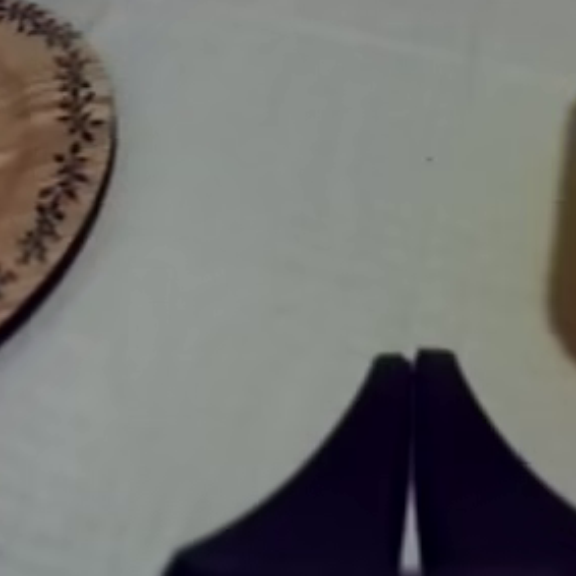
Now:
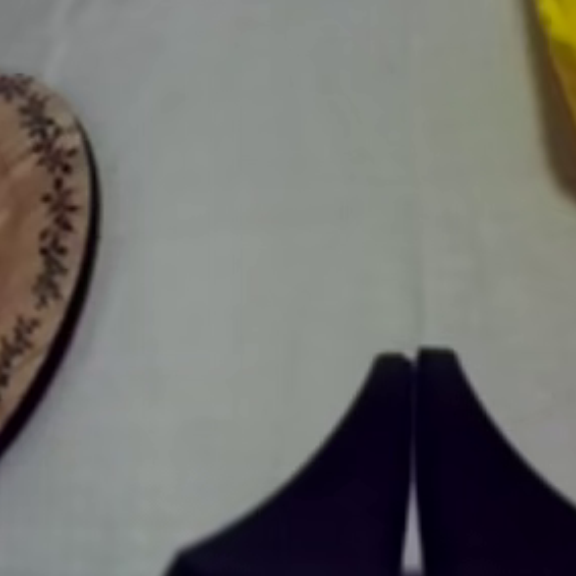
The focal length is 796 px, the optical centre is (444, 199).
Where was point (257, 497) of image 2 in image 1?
[182, 523]
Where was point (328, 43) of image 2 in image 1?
[375, 114]
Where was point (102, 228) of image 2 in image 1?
[103, 208]
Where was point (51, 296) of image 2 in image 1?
[36, 256]
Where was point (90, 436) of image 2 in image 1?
[31, 406]
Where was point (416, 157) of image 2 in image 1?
[427, 254]
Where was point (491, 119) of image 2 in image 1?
[507, 242]
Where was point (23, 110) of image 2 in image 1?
[60, 62]
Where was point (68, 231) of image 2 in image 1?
[71, 198]
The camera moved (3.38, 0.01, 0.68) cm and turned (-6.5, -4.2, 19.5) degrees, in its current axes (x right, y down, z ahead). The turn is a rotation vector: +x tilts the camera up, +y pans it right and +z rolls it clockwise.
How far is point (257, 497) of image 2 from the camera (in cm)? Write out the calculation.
In image 1: (182, 523)
Lens distortion: too large to triangulate
Estimated depth ~ 28.3 cm
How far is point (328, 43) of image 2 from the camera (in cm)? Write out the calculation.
In image 1: (375, 114)
Lens distortion: small
Without the rotation = (375, 114) rotated by (6.5, 4.2, -19.5) degrees = (392, 42)
Disparity in x = 392 - 328 = 64 px
Pixels from centre = 392 - 444 = -52 px
Depth = (focal length * move right - pixels from centre * move ahead) / disparity = (796 * 3.38 - (-52) * 0.68) / 64 = (2690.48 - (-35.36)) / 64 = 2725.84 / 64 = 42.6 cm
